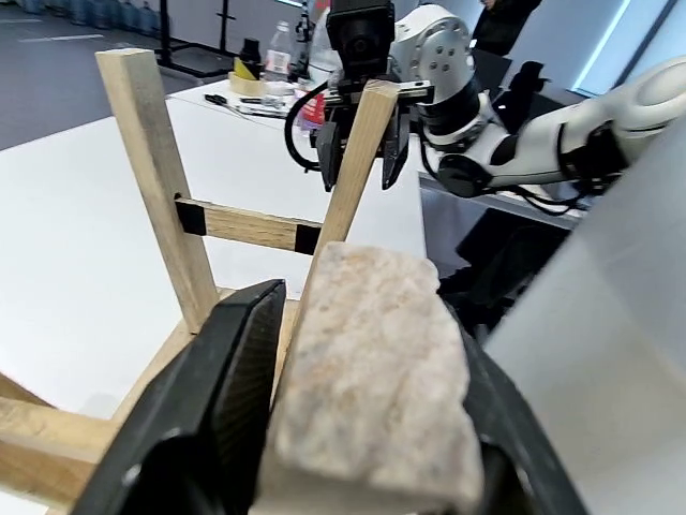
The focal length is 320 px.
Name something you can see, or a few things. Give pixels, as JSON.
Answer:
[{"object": "bottle", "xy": [282, 52]}]

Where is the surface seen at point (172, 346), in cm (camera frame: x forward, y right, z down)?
(28.2, -15.0, 6.2)

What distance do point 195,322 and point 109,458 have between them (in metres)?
0.231

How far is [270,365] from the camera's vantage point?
0.257ft

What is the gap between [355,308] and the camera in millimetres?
68

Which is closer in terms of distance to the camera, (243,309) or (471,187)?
(243,309)

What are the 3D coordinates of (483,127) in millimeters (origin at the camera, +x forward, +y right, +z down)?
(382, 164, -174)

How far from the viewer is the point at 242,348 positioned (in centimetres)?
6.4

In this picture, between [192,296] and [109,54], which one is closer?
[109,54]

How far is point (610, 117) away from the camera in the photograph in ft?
0.965

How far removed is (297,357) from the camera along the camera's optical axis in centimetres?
6.0

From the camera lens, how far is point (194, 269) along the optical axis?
237 mm

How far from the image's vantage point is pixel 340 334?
0.207 ft

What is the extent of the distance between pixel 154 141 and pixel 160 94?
0.079 ft

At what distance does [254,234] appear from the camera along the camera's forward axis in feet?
0.671

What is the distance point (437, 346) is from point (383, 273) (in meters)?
0.022

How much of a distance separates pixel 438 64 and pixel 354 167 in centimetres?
23.2

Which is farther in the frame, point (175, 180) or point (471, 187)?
point (471, 187)
